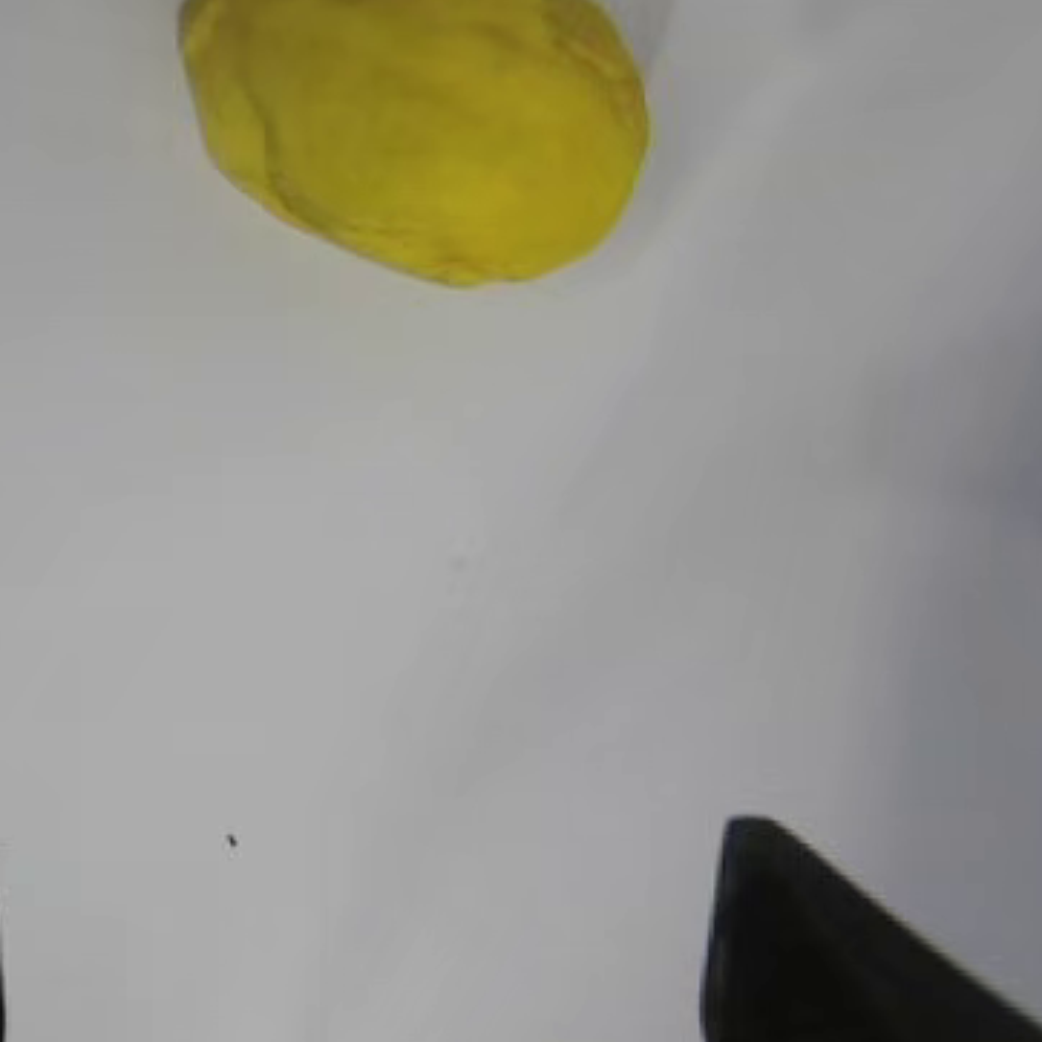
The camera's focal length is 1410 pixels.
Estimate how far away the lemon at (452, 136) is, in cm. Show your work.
Physical span ≈ 6.4 cm
Opposite edges: (202, 136), (651, 136)
Span in pixels = 651 - 202 = 449 px
Depth = focal length · physical span / span in pixels = 1410 · 6.4 / 449 = 20.1 cm
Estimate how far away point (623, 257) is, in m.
0.242
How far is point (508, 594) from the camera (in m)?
0.259
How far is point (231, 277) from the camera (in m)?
0.230
